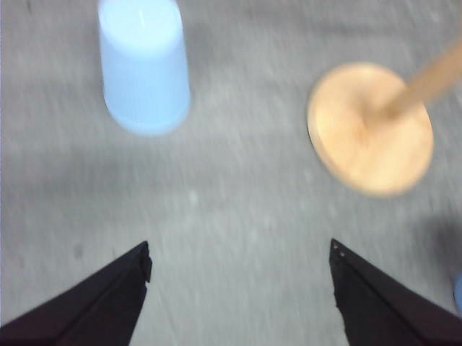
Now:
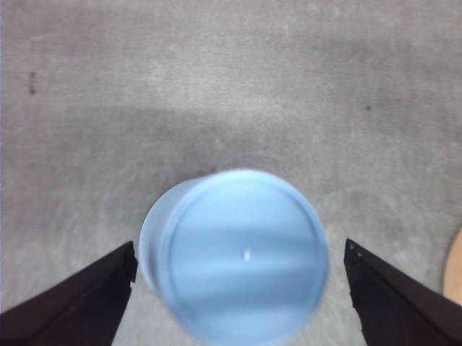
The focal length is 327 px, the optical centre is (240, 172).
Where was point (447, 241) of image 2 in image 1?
[308, 94]
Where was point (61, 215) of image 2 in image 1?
[56, 82]
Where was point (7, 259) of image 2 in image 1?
[25, 106]
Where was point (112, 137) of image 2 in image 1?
[83, 39]
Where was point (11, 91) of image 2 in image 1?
[20, 16]
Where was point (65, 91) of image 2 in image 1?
[52, 15]
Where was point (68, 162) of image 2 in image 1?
[58, 53]
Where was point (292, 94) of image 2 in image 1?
[199, 12]
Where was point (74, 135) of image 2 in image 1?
[60, 38]
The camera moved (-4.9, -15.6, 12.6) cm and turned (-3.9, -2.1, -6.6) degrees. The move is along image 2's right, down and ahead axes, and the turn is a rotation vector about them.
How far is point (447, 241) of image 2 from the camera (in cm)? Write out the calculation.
In image 1: (308, 94)
Lens distortion: small
Without the rotation = (308, 94) rotated by (3.9, 2.1, 6.6) degrees = (332, 79)
Parallax in y = 79 − 241 = -162 px
Pixels from centre = 79 − 172 = -93 px
Depth = (focal length × move down − pixels from centre × move ahead) ÷ parallax = (327 × (-15.6) − (-93) × 12.6) ÷ (-162) = (-5101.2 − (-1171.8)) ÷ (-162) = -3929.4 ÷ (-162) = 24.3 cm
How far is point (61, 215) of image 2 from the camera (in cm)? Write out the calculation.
In image 1: (56, 82)
Lens distortion: small
Without the rotation = (56, 82) rotated by (3.9, 2.1, 6.6) degrees = (80, 39)
Parallax in y = 39 − 215 = -176 px
Pixels from centre = 39 − 172 = -133 px
Depth = (focal length × move down − pixels from centre × move ahead) ÷ parallax = (327 × (-15.6) − (-133) × 12.6) ÷ (-176) = (-5101.2 − (-1675.8)) ÷ (-176) = -3425.4 ÷ (-176) = 19.5 cm
